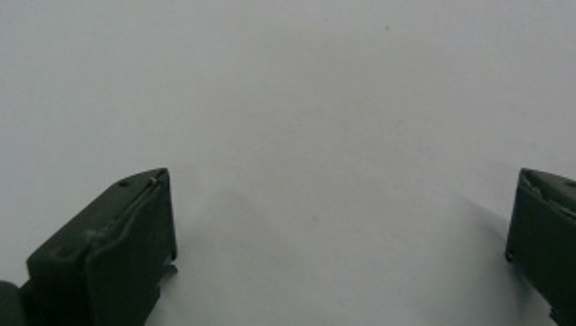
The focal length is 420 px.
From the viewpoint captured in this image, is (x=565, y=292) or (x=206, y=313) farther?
(x=206, y=313)

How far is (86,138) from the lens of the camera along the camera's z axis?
4.76 inches

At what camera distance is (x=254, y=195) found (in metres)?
0.110

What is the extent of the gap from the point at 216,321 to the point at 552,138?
4.15 inches

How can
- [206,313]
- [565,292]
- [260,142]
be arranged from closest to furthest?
[565,292] → [206,313] → [260,142]

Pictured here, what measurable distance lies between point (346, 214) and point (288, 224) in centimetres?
1.5

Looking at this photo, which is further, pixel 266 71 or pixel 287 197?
pixel 266 71

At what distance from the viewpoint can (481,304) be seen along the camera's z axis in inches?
3.75

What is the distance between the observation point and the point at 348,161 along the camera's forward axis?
115 mm

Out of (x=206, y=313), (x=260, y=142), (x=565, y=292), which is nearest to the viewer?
(x=565, y=292)

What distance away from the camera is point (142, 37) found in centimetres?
14.0

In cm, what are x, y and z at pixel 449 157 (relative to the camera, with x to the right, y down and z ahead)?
(4.5, -0.2, 11.4)

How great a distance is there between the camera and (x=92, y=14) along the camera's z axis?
14.7 cm

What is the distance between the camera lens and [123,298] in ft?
0.231

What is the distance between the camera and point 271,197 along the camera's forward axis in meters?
0.110

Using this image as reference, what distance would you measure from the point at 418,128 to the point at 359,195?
0.093ft

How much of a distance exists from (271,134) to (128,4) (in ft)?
0.248

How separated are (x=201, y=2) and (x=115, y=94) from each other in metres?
0.046

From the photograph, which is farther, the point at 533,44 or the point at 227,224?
the point at 533,44

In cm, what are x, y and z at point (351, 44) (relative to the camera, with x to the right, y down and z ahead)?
(2.1, -3.9, 13.6)

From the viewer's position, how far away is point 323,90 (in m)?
0.127

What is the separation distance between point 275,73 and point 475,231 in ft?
0.243

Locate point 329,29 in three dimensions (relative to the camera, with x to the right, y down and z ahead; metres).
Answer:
(0.014, -0.045, 0.140)
